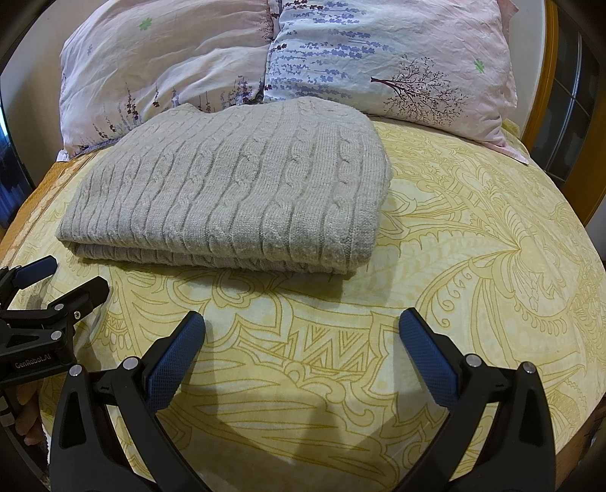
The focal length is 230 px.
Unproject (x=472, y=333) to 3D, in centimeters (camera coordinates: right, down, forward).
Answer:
(9.6, 5.0, 9.9)

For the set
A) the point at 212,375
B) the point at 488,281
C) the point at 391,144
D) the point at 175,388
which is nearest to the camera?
the point at 175,388

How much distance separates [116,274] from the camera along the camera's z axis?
12.8 centimetres

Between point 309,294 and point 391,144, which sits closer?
point 309,294

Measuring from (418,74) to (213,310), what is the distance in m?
0.345

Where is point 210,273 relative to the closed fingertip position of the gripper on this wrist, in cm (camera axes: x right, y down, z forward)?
(-5.5, -2.0, 0.2)

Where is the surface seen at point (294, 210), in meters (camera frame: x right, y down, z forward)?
(-0.003, -0.015, 0.097)

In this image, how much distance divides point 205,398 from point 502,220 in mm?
267

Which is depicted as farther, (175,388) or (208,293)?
(208,293)

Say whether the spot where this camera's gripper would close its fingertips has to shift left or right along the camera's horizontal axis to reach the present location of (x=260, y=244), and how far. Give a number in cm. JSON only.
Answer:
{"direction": "left", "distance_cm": 1.9}

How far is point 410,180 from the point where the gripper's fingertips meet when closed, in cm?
14.9

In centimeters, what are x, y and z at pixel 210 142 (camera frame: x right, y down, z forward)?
(-5.8, -6.6, 12.9)

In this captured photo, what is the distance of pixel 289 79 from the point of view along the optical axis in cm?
25.6

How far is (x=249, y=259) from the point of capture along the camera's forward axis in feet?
0.380

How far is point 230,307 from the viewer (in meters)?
0.116

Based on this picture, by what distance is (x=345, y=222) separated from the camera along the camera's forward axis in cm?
9.0

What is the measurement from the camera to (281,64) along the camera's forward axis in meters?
0.250

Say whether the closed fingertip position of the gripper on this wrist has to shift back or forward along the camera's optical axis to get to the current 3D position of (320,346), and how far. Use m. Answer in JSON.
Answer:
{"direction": "back", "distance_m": 0.025}

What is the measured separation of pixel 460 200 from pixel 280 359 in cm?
19.5

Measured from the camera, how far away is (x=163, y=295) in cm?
12.0

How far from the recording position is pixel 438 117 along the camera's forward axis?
0.836ft

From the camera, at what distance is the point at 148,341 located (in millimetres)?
101

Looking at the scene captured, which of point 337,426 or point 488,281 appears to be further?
point 488,281

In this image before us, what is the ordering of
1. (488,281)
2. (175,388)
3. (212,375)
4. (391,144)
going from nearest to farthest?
(175,388), (212,375), (488,281), (391,144)

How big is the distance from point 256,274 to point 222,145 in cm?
8.1

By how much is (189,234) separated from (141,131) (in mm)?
164

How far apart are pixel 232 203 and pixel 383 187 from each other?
0.231 ft
